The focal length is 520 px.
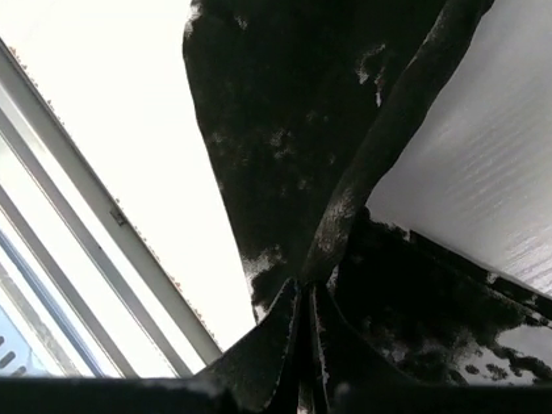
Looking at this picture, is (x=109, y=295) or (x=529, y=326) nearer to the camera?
(x=529, y=326)

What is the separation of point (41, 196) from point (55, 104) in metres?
0.05

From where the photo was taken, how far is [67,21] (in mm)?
258

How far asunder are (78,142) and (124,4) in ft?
0.23

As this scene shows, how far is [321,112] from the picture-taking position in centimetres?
21.1

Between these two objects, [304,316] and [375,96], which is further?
[375,96]

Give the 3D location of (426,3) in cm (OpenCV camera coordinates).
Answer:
(5.7, -7.6, 19.2)

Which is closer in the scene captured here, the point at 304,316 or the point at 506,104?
the point at 304,316

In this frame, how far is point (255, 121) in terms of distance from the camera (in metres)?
0.22

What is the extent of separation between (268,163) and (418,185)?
0.206 feet

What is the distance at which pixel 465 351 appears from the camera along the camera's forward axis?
204 mm

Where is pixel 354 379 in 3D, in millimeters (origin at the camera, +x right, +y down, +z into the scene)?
(12, 27, 80)

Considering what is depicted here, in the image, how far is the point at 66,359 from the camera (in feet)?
0.96

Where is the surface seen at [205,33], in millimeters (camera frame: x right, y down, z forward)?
(-29, -73, 222)

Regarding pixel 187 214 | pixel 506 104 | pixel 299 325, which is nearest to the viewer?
pixel 299 325

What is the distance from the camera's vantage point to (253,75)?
21.7 cm

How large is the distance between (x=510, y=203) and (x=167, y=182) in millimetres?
154

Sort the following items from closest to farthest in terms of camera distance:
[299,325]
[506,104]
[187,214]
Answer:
[299,325], [506,104], [187,214]

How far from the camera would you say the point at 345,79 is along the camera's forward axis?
20.7 centimetres

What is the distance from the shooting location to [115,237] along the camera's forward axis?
0.27m

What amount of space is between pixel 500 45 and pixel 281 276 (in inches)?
4.97

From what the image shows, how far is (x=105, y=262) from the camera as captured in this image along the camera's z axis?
0.894 ft

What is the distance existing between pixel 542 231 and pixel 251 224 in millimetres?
118
